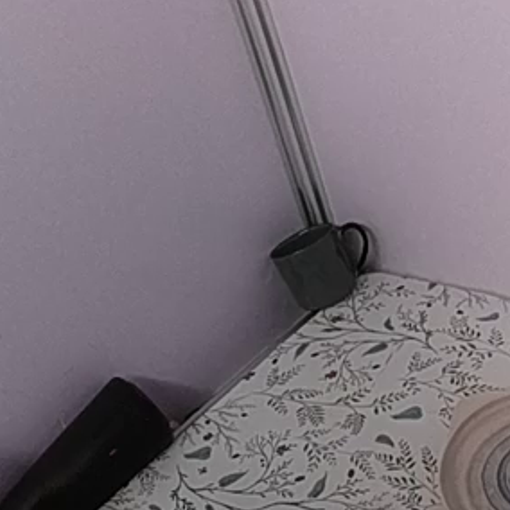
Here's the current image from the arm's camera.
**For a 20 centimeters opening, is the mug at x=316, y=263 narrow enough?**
yep

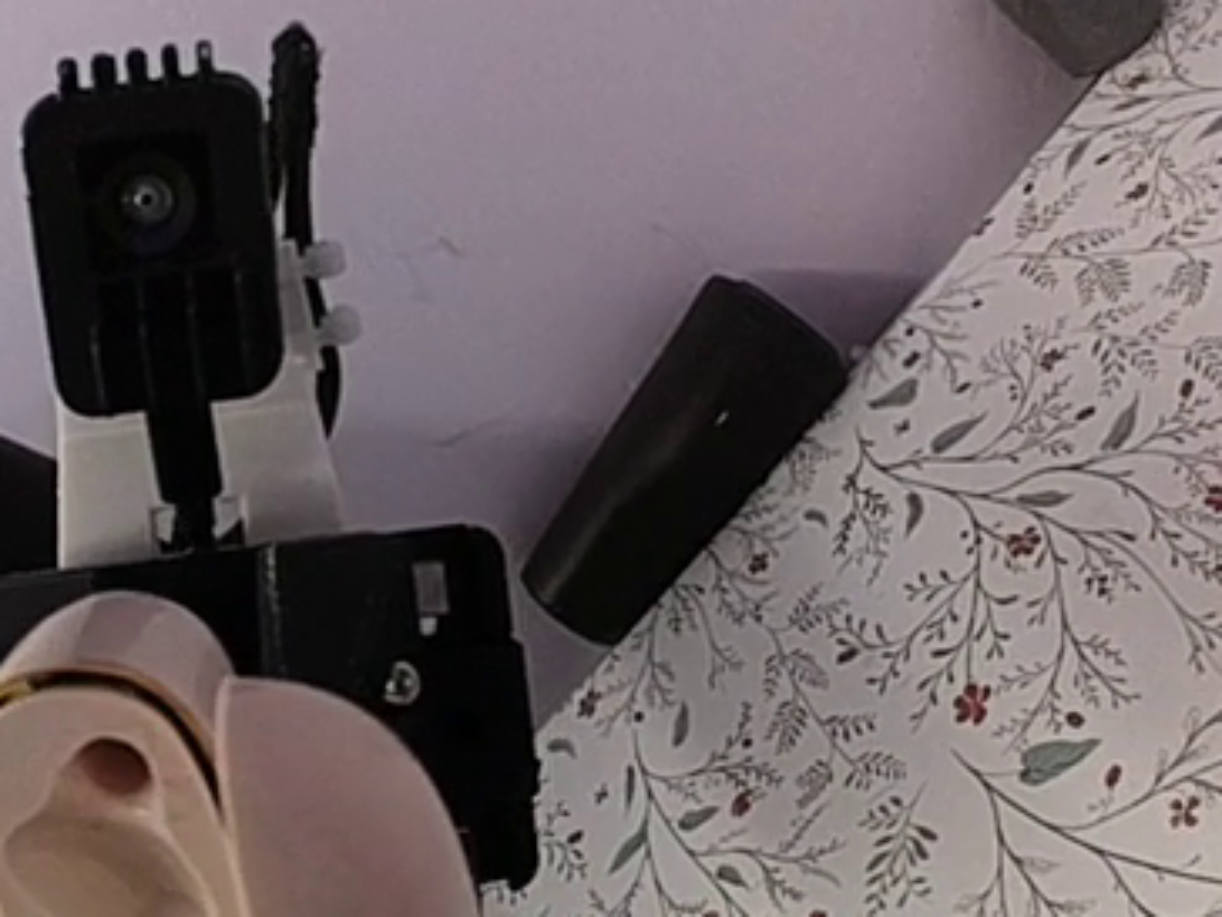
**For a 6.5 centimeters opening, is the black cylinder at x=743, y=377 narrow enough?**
nope

